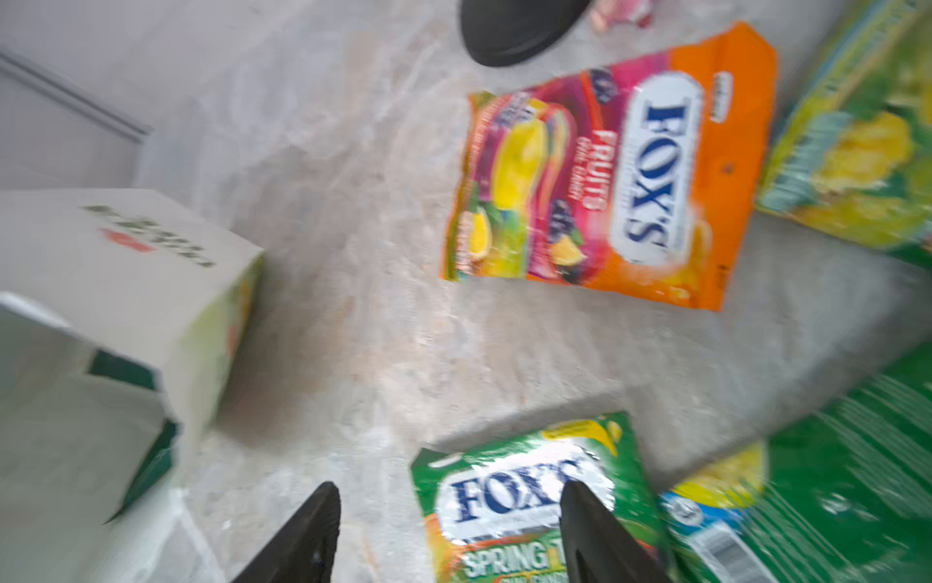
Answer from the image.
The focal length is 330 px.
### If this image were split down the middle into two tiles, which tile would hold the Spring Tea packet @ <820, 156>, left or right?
Right

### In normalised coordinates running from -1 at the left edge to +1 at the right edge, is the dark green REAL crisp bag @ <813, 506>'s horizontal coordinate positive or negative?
Positive

